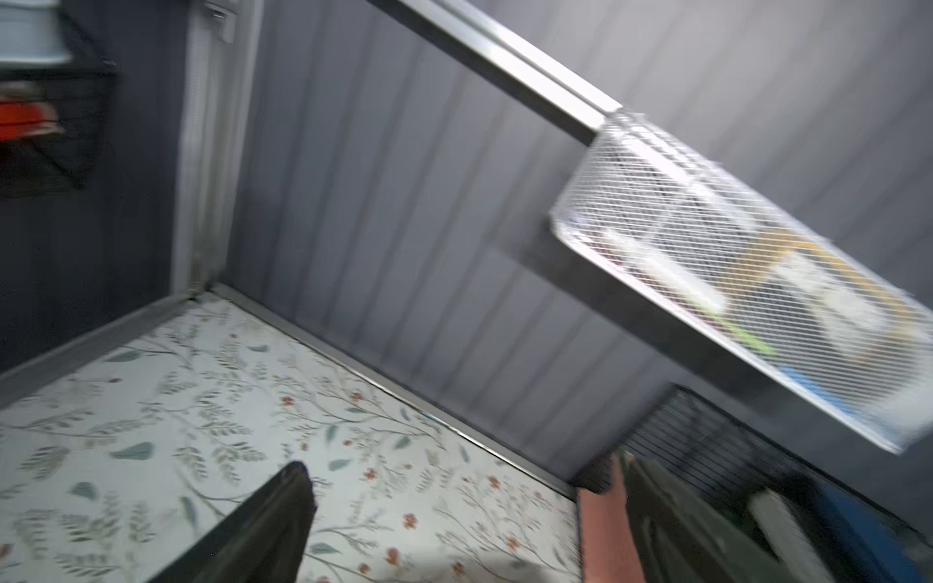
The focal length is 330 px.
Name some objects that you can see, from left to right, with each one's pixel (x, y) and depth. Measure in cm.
- orange object: [609, 551]; 42.7 cm
- white wire basket: [660, 217]; 32.8 cm
- black wire basket: [726, 461]; 48.8 cm

